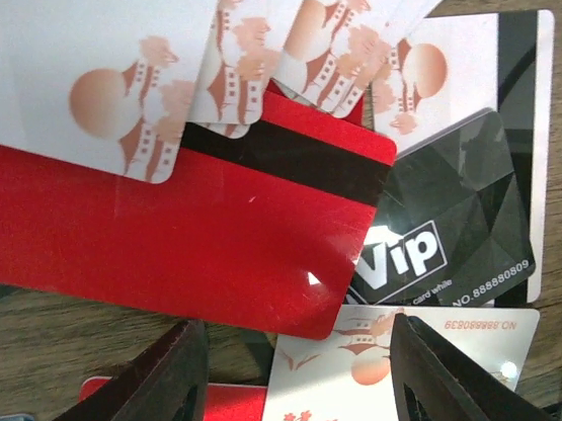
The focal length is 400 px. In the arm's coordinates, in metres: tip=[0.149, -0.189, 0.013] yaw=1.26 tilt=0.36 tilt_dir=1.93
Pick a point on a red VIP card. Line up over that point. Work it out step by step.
Red VIP card: at (247, 241)
Going straight down, the gripper lands at: (295, 331)
Error right in the picture ≈ -0.011 m
Error up in the picture ≈ 0.026 m
Picture right, in the arm's axes = (cos(yaw), sin(yaw)) = (cos(1.26), sin(1.26)) = (0.306, 0.952)
Picture up, in the arm's axes = (-sin(yaw), cos(yaw)) = (-0.952, 0.306)
Move = error right × picture right + error up × picture up = -0.011 × (0.306, 0.952) + 0.026 × (-0.952, 0.306) = (-0.028, -0.003) m
New position = tip + move = (0.149, -0.189) + (-0.028, -0.003) = (0.121, -0.192) m
Distance to move = √((-0.028)² + (-0.003)²) = 0.028 m
Lined up before the move (within 0.02 m)? 0.028 ≥ 0.02, so no
